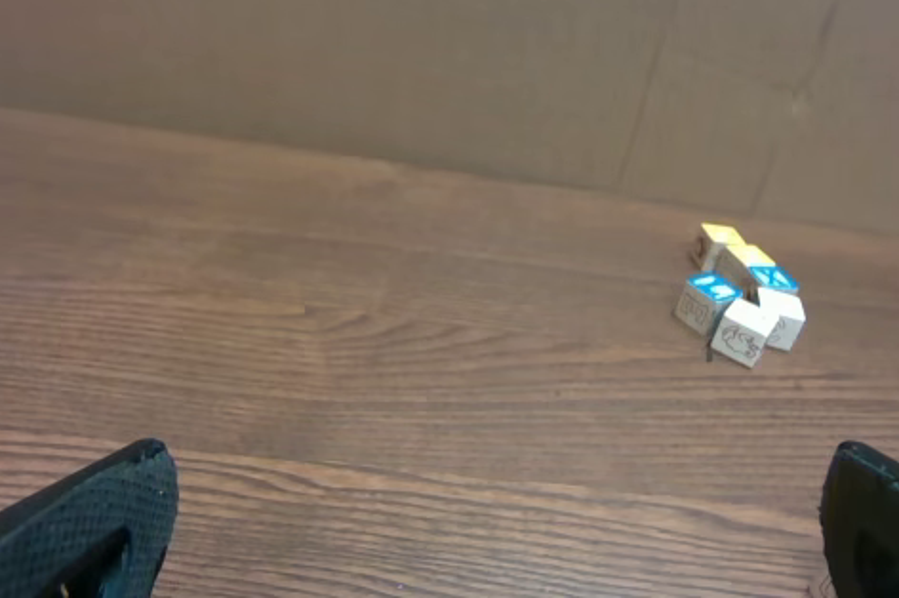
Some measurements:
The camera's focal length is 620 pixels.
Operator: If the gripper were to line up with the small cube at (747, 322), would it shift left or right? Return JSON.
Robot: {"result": "right"}
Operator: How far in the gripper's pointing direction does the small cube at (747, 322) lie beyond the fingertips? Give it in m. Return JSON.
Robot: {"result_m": 0.273}
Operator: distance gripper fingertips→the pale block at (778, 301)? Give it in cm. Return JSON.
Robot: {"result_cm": 38.9}
